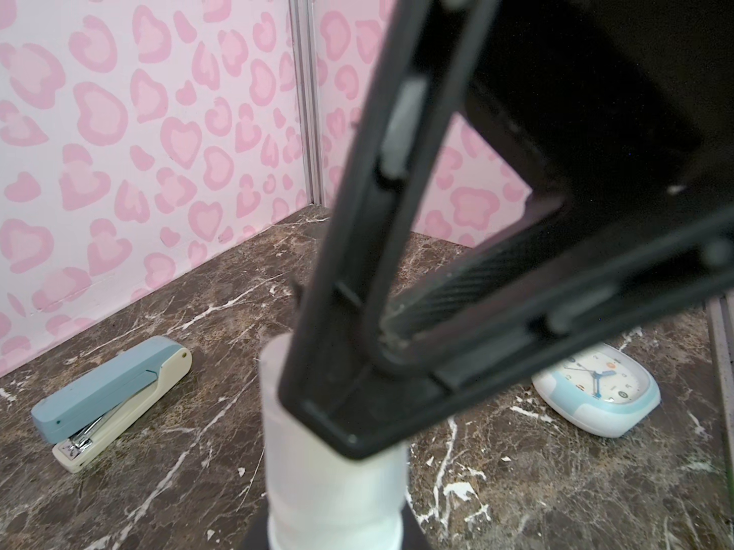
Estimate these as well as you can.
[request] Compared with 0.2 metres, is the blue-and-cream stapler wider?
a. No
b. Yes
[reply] a
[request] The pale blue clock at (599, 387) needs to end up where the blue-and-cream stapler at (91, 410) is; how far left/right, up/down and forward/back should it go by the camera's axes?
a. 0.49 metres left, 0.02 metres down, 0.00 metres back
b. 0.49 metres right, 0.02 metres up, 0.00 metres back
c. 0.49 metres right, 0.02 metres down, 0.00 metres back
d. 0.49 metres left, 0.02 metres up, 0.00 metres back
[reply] a
